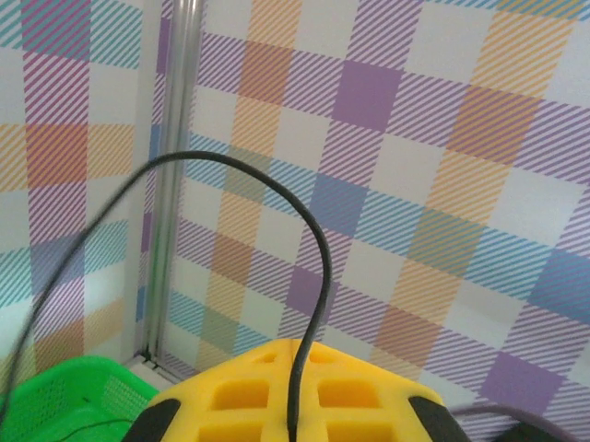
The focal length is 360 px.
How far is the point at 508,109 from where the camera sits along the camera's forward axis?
18.23 inches

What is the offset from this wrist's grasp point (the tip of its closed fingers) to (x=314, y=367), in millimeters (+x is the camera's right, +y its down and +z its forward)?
(4, -5, -18)

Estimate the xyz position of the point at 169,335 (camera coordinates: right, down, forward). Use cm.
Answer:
(-28.5, 26.8, 85.1)

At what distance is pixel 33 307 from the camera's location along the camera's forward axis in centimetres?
55.7

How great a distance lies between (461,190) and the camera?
1.676ft

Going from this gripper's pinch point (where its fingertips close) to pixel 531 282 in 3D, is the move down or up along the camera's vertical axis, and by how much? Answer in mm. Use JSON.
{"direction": "down", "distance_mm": 49}

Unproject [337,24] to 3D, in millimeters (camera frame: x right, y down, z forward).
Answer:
(70, -289, 524)

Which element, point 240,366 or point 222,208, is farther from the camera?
point 222,208

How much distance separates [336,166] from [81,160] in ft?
1.291

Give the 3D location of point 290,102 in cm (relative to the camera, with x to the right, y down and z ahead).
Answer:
(0.2, -19.4, 58.6)

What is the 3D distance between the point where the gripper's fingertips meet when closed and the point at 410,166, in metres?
0.488

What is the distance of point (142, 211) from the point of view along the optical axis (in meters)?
0.701

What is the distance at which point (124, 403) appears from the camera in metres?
0.641

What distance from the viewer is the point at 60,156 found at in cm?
51.4

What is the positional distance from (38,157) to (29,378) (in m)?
0.374

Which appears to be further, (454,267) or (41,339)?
(41,339)

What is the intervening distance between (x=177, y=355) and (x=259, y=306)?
0.961ft

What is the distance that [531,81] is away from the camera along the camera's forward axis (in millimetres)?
446

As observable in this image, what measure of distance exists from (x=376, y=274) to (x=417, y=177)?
172 millimetres

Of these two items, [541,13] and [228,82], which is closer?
[541,13]

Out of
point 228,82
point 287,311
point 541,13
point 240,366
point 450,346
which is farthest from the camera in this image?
point 287,311

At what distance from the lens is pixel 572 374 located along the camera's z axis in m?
0.509

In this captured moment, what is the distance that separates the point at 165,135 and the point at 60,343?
0.412 meters

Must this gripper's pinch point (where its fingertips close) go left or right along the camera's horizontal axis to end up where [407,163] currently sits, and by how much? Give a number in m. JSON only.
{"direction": "right", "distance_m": 0.173}

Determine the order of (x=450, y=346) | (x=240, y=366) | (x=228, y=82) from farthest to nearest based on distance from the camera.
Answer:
(x=228, y=82)
(x=450, y=346)
(x=240, y=366)

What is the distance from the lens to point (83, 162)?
54.9cm

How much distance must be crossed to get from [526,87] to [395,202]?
21.9cm
